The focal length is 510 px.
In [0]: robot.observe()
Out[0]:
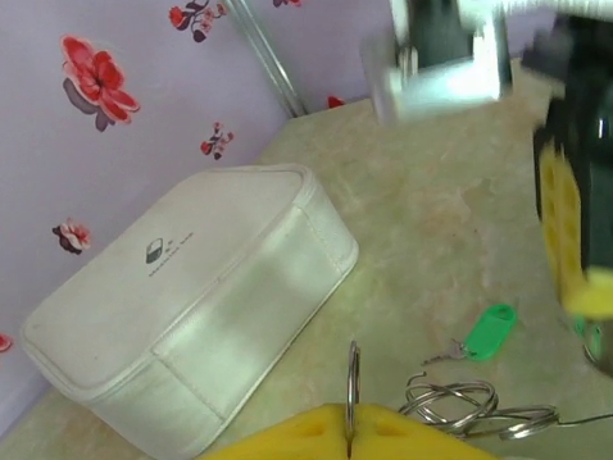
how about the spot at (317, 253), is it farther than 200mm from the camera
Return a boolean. true
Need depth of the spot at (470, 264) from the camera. 381mm
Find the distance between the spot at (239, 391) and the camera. 383mm
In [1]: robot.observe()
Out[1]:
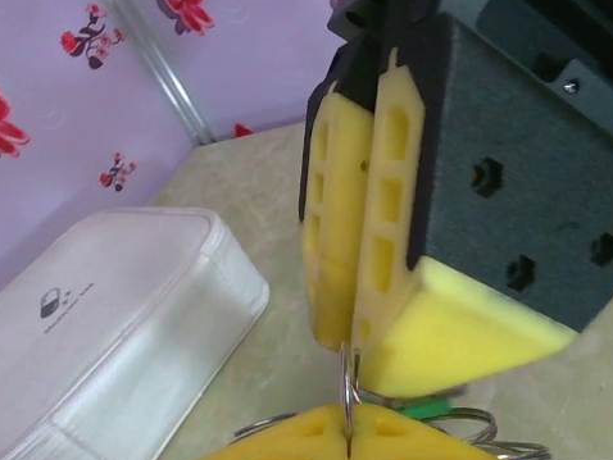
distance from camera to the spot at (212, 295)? 411mm
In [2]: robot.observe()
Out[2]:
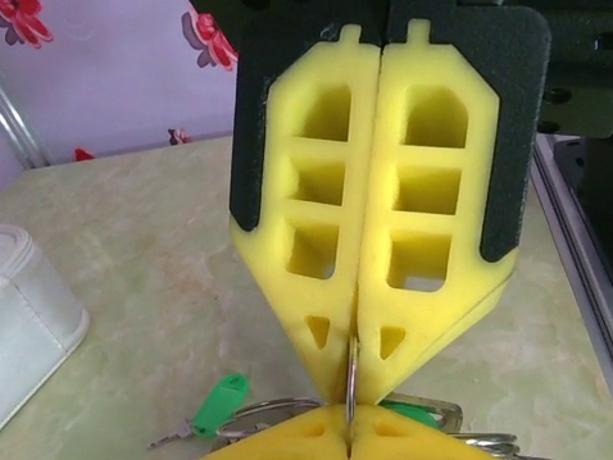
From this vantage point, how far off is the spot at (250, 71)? 91mm
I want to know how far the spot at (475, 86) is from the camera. 78mm
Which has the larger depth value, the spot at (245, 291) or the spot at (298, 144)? the spot at (245, 291)
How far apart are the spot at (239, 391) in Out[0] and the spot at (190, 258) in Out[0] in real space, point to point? 113mm
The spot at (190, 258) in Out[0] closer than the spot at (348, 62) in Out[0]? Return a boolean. true
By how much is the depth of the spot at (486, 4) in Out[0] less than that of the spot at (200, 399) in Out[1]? 285mm
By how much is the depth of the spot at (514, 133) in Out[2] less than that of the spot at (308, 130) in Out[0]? 724mm
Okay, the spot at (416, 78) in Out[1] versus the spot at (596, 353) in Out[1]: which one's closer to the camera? the spot at (416, 78) in Out[1]
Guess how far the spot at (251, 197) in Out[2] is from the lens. 92mm
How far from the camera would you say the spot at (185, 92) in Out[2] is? 745mm
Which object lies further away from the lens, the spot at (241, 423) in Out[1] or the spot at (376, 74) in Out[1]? the spot at (241, 423) in Out[1]
